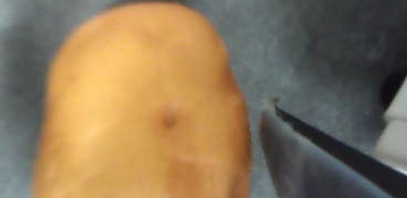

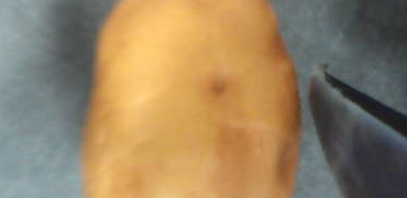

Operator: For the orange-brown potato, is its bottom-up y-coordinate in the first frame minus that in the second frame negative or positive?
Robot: negative
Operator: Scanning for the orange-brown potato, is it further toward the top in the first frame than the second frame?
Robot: no
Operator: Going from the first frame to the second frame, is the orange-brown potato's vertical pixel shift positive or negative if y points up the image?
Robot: positive
